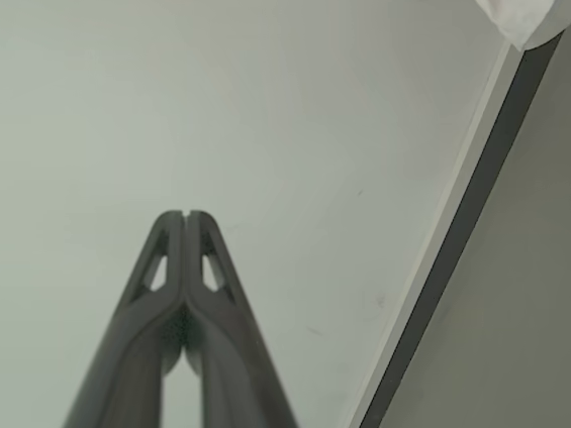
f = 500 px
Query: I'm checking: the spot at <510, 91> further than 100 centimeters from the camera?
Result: no
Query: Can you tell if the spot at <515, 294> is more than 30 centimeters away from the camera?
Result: yes
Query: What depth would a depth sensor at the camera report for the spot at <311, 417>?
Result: The camera is 101.5 centimeters from the spot at <311, 417>.
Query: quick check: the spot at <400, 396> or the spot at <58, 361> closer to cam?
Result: It looks like the spot at <58, 361> is nearer.
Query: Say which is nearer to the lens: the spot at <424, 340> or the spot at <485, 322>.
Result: The spot at <485, 322> is closer to the camera.
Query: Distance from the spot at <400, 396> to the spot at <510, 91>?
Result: Around 58.4 centimeters, point to point.
